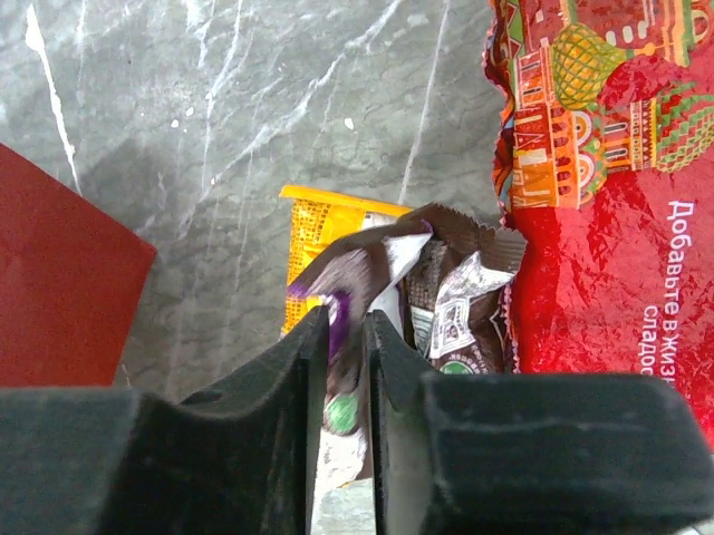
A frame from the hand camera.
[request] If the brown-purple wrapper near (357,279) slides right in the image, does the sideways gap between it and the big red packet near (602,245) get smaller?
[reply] yes
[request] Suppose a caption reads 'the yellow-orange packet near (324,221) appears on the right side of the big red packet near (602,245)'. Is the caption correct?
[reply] no
